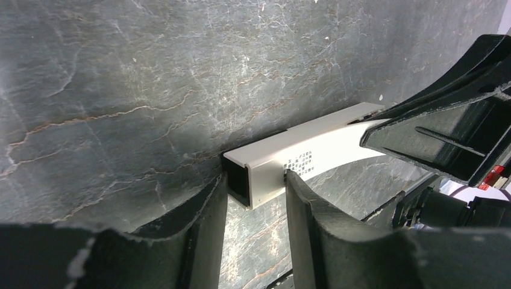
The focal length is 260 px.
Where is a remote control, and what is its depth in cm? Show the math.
Position in the image: (314, 145)
Edge pixels: (296, 126), (315, 175)
Size in the image = √((315 − 296)² + (175 − 126)²) = 53 px
Actual size ≈ 3.5 cm
Depth = focal length × actual size / size in the image = 260 × 3.5 / 53 = 17.2 cm
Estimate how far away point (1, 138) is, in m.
0.085
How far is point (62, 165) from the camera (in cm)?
9.8
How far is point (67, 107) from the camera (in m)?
0.094
